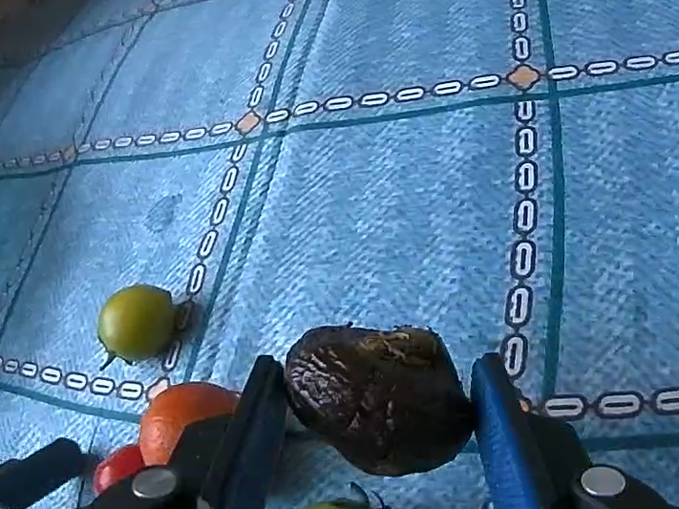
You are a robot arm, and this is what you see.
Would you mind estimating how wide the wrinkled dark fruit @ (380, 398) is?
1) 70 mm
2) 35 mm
2) 35 mm

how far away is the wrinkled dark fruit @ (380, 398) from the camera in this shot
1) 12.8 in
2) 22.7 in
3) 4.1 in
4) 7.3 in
3) 4.1 in

